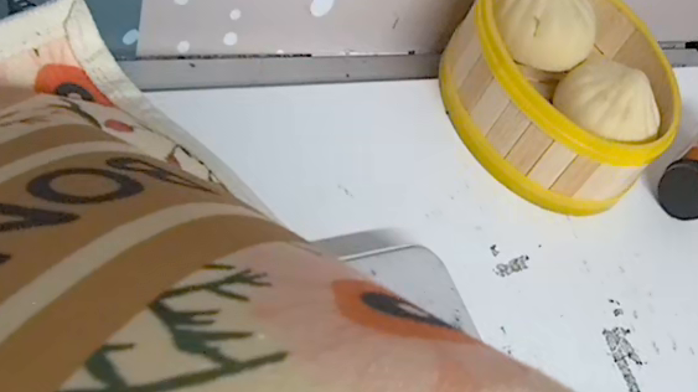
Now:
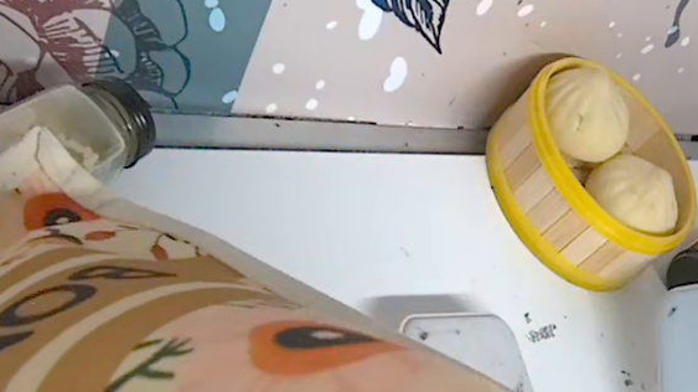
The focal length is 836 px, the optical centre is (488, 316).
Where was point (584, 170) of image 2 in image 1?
[548, 82]
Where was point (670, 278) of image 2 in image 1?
[662, 194]
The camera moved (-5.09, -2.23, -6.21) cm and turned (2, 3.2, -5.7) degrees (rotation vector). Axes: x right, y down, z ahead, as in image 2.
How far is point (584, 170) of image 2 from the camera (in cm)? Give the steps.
Match in image 1: (548, 82)
Lens distortion: small, but non-square pixels can throw off triangulation
Estimated depth ≈ 65.0 cm
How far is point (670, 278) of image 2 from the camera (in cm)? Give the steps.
Match in image 1: (662, 194)
Lens distortion: small, but non-square pixels can throw off triangulation
Estimated depth ≈ 70.9 cm
